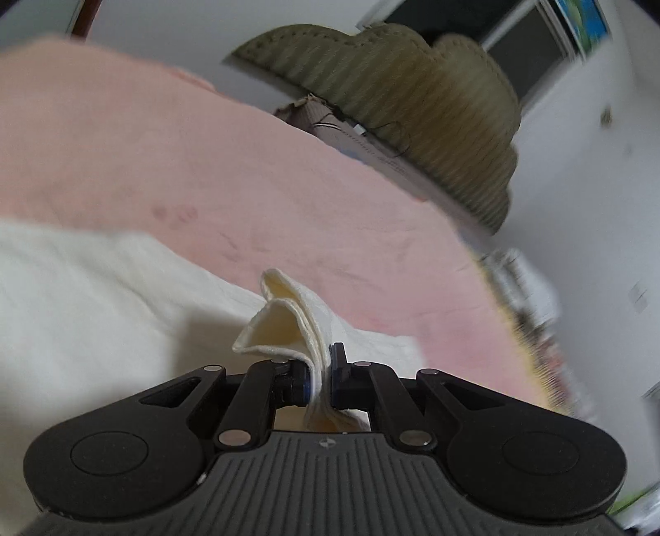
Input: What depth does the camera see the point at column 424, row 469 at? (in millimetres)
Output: Estimated at 52 mm.
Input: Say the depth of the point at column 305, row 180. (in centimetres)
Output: About 47.8 cm.
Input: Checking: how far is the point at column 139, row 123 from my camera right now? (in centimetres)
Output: Estimated at 30.8 cm.
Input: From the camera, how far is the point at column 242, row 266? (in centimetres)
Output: Around 28.5 cm.
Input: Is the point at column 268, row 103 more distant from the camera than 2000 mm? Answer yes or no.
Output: No
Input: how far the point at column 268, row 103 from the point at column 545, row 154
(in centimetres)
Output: approx 184.0 cm
